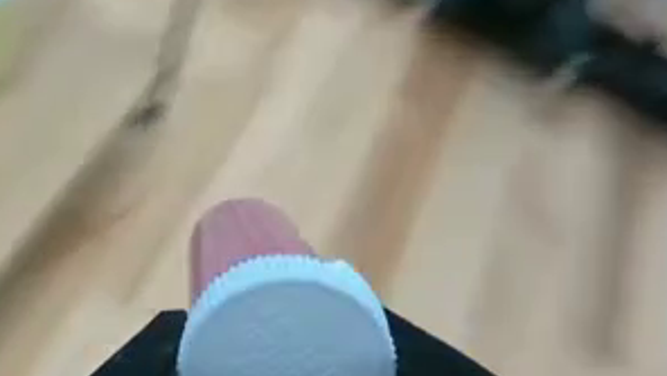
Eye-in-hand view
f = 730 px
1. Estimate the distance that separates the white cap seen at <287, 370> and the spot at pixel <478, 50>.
48.9cm.
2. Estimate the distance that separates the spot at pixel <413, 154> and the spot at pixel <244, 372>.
38.4cm.
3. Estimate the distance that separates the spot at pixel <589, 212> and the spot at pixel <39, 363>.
34.4cm.
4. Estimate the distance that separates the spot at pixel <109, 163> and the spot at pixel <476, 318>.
21.0cm.
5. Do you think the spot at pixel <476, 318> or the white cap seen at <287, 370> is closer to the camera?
The white cap seen at <287, 370>.
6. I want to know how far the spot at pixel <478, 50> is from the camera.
54.5cm.
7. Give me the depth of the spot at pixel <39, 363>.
29.5cm.
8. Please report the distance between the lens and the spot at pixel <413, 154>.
45.8cm.
